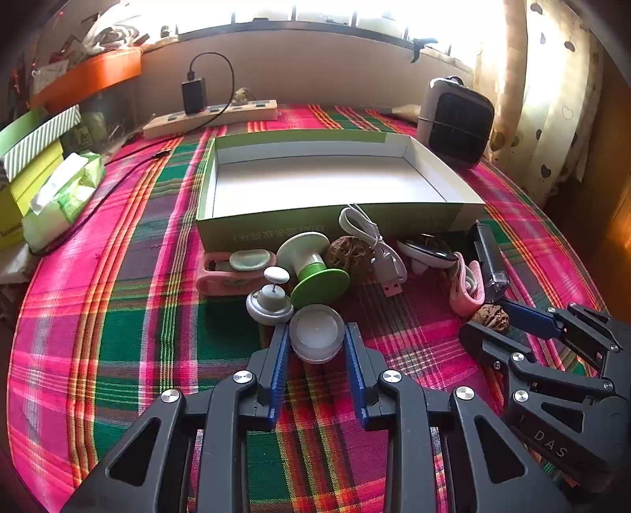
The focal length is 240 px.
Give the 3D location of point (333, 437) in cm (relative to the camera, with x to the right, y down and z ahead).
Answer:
(0.9, 8.0, 9.5)

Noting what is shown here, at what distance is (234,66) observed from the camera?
382mm

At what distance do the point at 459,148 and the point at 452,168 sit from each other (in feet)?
0.121

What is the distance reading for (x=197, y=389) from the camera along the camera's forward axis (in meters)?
0.103

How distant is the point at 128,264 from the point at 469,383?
0.249 metres

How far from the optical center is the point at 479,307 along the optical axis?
0.435ft

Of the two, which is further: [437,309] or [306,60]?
[306,60]

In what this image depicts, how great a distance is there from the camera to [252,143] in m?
0.229

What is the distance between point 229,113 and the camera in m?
0.333

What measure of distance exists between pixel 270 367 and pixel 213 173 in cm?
19.0

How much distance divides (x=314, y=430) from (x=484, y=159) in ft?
1.876

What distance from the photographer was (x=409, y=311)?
5.67 inches

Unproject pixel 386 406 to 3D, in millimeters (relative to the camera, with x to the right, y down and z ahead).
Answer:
(23, 45, 69)

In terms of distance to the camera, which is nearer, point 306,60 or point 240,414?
point 240,414

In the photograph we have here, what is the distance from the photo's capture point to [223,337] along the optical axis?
12.3cm

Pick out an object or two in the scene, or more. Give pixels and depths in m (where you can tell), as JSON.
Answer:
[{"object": "coiled white USB cable", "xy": [375, 245]}, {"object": "green-and-white spool-shaped stand", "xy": [312, 263], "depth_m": 0.129}, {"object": "white knob", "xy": [271, 302], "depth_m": 0.116}, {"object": "power strip", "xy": [213, 117], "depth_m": 0.329}, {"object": "pink clip case", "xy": [233, 276], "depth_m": 0.126}, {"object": "round white puck-shaped lid", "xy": [316, 332], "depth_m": 0.114}]

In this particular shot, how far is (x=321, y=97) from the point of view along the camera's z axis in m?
0.472

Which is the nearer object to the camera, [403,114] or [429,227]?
[429,227]
